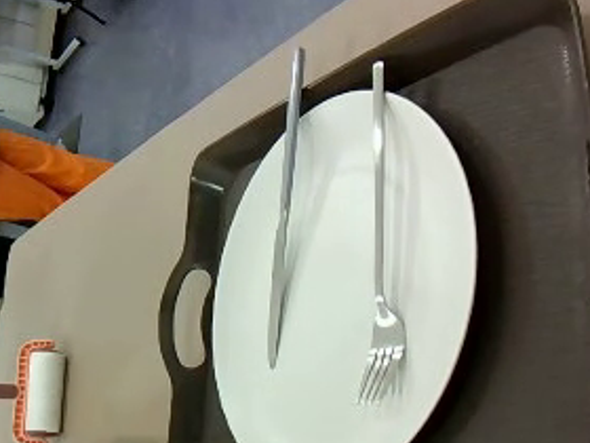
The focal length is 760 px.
In this picture, how far from the camera is point (386,85) (cm)? Just the number.
51.5

Pick the farther one: point (119,58) or point (222,76).
point (119,58)

How much extra depth does point (81,228) have over point (433,391) (cm)? Just the number.
57.4

I'd like the distance from the camera to point (502,72). In cm, please. Just the number.
44.1

So is point (28,1) further from the camera than 170 cm, would you say?
Yes

I need the actual distance from point (386,85) to point (119,58), not the on-screen one. In cm, please. Just the number.
309.5

